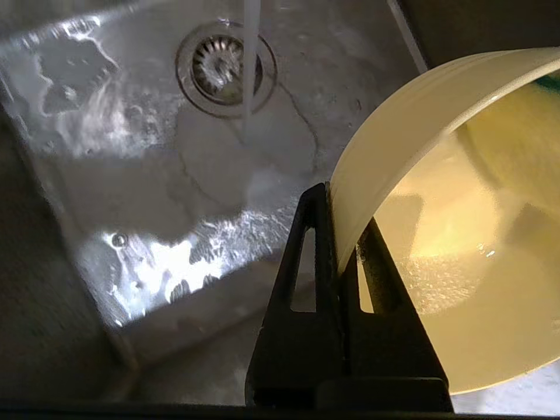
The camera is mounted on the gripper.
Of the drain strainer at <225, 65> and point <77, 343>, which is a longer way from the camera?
The drain strainer at <225, 65>.
